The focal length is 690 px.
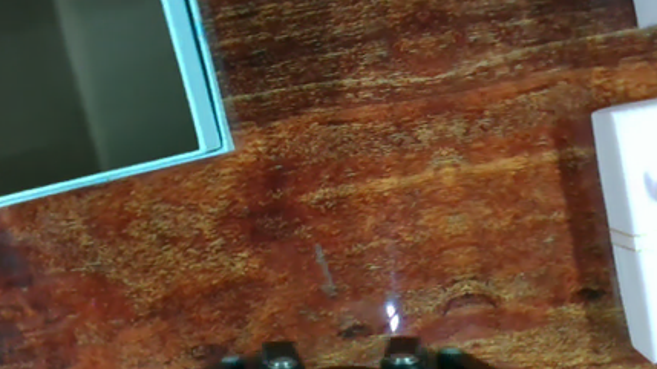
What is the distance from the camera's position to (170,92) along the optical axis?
0.430 meters

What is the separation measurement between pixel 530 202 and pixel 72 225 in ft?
0.954

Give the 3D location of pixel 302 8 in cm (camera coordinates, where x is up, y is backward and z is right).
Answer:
(11.0, -43.0, -1.6)

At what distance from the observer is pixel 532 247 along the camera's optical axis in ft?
1.433

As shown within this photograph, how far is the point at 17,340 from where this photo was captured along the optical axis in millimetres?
454

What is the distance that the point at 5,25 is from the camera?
0.428 metres

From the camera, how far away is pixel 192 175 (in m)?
0.441

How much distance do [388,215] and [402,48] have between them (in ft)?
0.346

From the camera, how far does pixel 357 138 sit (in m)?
0.435

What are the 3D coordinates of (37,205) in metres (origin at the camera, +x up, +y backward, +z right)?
(-0.013, -0.446, -0.184)

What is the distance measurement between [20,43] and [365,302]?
0.876 feet

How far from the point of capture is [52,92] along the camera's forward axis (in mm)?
432

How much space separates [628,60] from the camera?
425 mm

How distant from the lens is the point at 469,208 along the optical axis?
1.431ft

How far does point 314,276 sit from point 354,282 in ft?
0.085

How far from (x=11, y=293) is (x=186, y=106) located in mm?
166

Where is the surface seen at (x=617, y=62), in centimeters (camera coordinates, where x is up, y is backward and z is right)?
(7.6, -42.5, 18.0)

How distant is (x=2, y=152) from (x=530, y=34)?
0.336 meters
